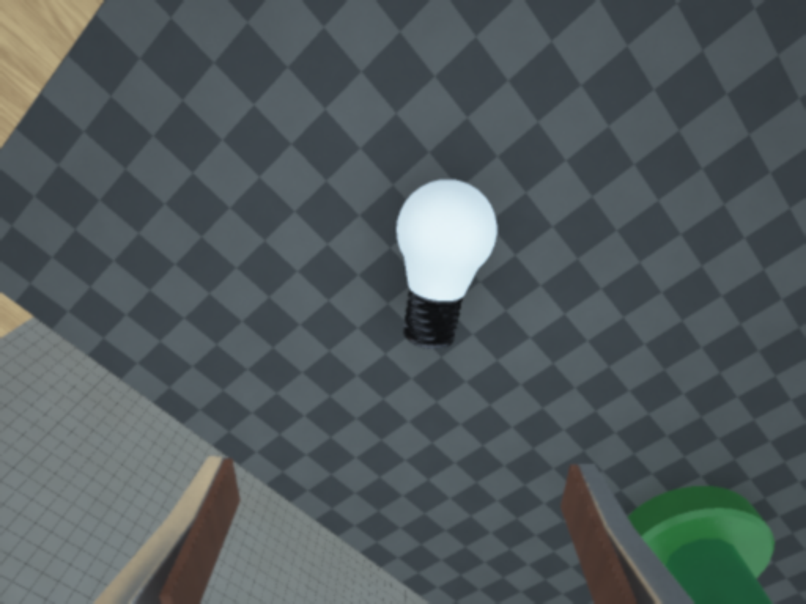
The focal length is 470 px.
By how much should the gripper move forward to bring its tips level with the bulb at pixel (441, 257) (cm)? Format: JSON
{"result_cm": 9.3}
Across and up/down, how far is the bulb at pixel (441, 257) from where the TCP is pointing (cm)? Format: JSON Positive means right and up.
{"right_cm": 1.5, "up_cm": 2.4}
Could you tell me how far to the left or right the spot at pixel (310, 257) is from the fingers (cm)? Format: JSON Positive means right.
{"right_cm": -4.7}
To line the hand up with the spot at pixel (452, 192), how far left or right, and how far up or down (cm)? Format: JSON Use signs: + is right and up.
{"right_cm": 1.9, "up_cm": 4.7}
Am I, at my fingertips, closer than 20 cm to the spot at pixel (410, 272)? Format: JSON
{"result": true}
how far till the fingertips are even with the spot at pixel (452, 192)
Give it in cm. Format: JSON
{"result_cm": 10.3}
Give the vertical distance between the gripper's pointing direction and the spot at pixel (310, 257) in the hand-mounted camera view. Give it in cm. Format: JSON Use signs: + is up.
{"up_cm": 0.7}
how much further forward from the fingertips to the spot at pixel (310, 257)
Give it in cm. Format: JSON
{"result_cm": 13.5}
